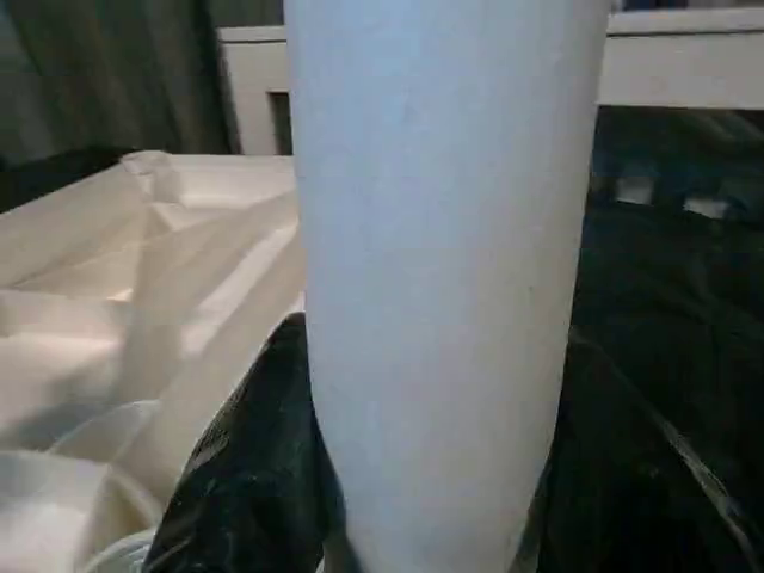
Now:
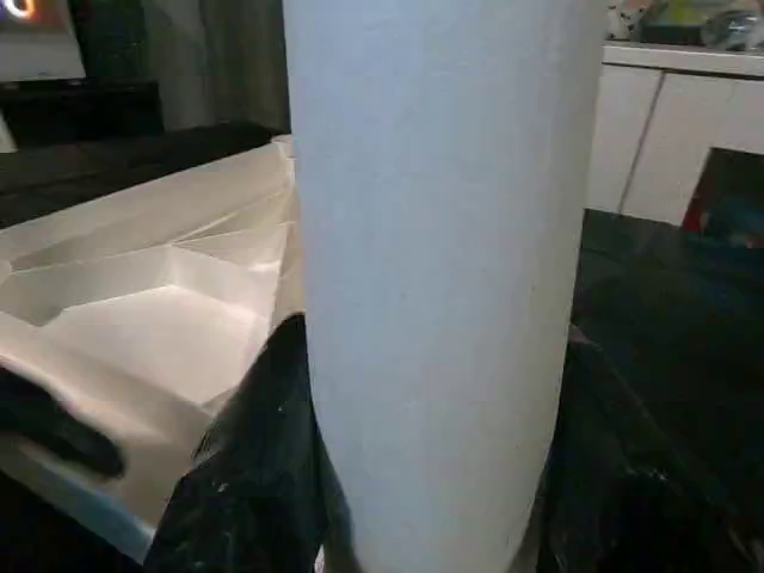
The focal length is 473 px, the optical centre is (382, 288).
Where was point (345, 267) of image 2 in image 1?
moved
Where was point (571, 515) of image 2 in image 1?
on the gripper
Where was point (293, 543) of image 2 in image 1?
on the gripper
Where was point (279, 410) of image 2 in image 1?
on the gripper
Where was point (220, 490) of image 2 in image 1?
on the gripper
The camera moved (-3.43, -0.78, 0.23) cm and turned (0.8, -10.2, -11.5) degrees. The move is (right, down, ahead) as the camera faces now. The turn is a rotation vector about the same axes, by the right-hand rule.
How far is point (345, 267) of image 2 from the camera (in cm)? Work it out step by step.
In image 1: it moved, so can't triangulate
Depth ≈ 6.2 cm
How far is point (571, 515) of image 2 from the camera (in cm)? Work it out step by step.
In image 1: it moves with the camera, so can't triangulate
Depth ≈ 6.9 cm
